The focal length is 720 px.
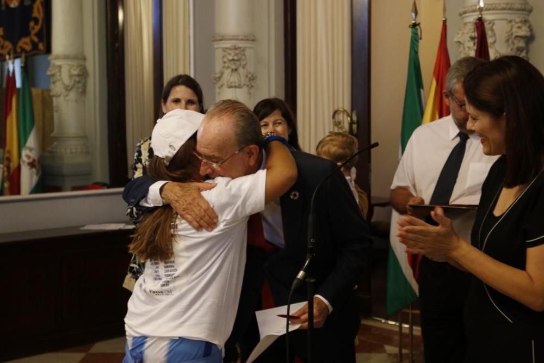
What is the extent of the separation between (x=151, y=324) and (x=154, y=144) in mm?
528

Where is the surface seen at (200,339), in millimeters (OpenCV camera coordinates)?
(-185, 408, 1854)

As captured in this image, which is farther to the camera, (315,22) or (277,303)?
(315,22)

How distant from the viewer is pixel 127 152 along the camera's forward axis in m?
6.05

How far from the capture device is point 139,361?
1.91 metres

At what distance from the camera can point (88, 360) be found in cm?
470

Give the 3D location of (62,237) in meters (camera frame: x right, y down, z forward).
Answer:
(-1.43, 0.38, 4.91)

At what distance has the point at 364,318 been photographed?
5.65m

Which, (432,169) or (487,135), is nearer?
(487,135)

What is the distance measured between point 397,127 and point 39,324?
4908mm

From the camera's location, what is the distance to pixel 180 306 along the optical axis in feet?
6.14

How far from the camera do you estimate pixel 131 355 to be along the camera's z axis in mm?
1918

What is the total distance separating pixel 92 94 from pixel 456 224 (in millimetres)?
3819

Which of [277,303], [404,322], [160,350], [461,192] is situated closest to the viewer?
[160,350]

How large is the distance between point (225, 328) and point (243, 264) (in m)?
0.18

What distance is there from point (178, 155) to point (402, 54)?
6601 mm

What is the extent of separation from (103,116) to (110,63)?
1.44ft

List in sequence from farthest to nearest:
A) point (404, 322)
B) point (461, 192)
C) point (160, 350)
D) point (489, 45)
point (404, 322)
point (489, 45)
point (461, 192)
point (160, 350)

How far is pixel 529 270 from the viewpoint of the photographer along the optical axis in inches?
73.9

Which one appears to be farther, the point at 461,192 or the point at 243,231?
the point at 461,192

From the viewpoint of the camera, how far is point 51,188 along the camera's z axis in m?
5.52

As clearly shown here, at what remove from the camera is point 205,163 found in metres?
2.02

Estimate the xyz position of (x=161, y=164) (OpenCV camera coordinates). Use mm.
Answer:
(-333, -53, 2166)
